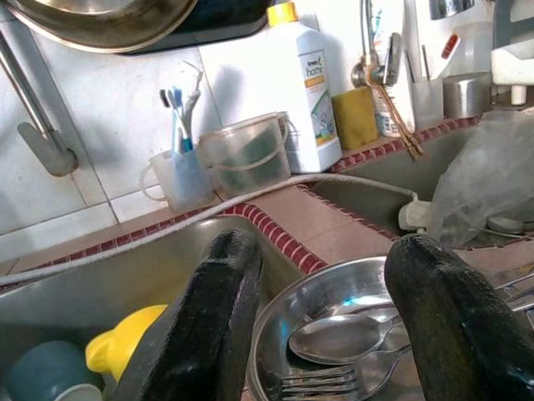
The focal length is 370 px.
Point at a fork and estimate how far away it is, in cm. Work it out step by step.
Pixel: (319, 382)
Opposite edges: (282, 399), (393, 369)
Size in pixels = sqrt((393 - 282)**2 + (399 - 369)**2) = 115 px
True size ~ 5.6 cm
Depth = focal length * true size / size in pixels = 370 * 5.6 / 115 = 18.0 cm
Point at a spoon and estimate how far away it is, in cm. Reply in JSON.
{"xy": [334, 336], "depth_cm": 21.0}
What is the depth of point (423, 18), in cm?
63.1
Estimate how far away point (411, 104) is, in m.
0.596
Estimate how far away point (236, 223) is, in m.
0.483
